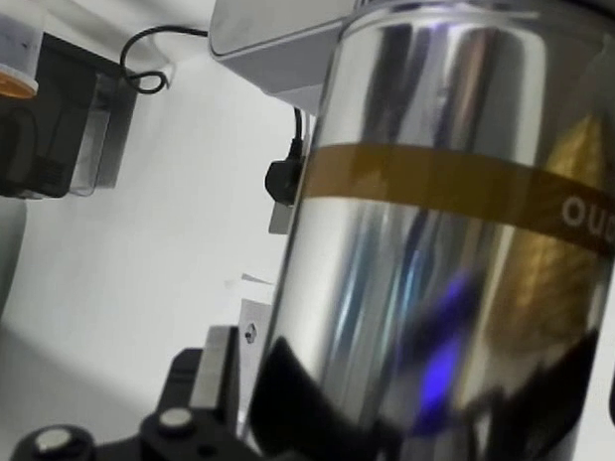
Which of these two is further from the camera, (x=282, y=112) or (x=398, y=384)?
(x=282, y=112)

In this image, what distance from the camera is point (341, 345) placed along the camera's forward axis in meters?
0.14

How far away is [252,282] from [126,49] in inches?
16.80

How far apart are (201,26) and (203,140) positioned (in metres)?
0.15

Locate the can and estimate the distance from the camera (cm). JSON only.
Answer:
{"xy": [458, 244], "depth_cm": 13.1}

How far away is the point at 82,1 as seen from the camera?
90.4 centimetres

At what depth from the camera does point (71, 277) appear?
4.036 ft

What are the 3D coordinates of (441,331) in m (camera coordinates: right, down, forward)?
(0.025, 0.019, 0.129)

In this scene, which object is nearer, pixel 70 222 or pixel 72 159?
pixel 72 159

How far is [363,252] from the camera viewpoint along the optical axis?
137mm

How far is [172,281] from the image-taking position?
2.995 feet

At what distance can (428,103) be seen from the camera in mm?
136

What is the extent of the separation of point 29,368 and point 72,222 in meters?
0.30

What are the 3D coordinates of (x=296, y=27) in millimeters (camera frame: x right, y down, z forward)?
(-3, -55, 188)

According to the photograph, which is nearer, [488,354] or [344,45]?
[488,354]

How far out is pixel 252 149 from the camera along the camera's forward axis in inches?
32.78

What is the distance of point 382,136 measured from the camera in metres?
0.14

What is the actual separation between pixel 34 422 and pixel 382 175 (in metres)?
1.23
